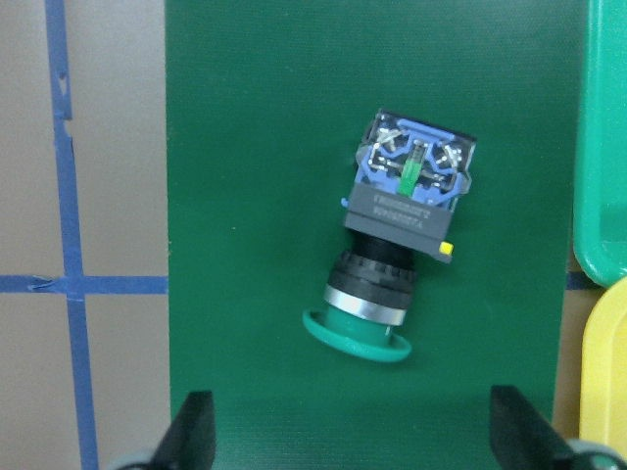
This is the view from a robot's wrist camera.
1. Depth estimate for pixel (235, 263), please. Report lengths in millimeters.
170 mm
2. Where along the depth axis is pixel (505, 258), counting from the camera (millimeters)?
168 mm
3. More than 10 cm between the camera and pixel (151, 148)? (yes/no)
Yes
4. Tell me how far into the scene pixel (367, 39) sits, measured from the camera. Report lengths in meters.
0.160 m
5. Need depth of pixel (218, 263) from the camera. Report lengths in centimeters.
17.0 cm
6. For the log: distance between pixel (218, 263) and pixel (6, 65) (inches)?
6.8 in
